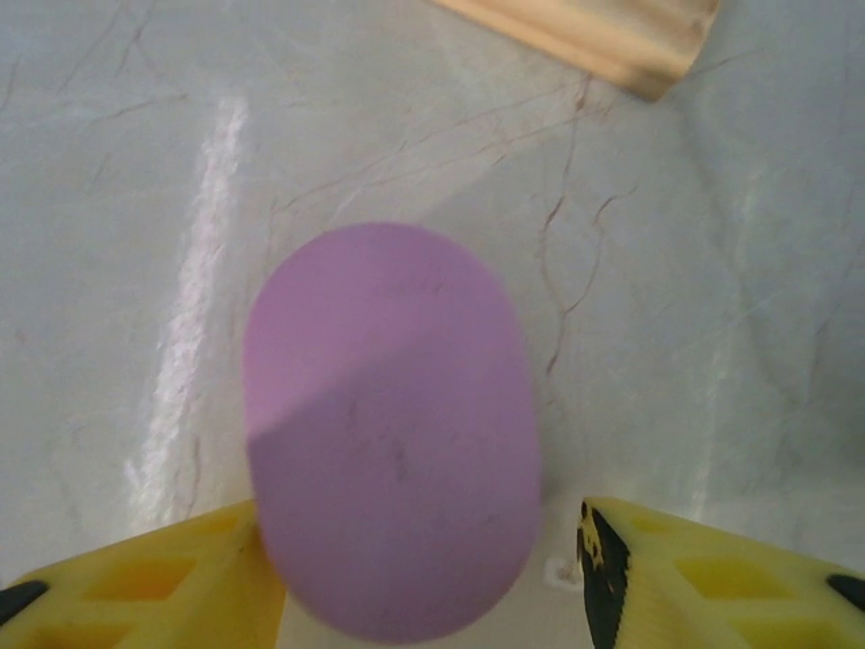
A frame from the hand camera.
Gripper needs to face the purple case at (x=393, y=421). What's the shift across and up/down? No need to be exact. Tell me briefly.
Adjust 6 mm to the left and 29 mm up.
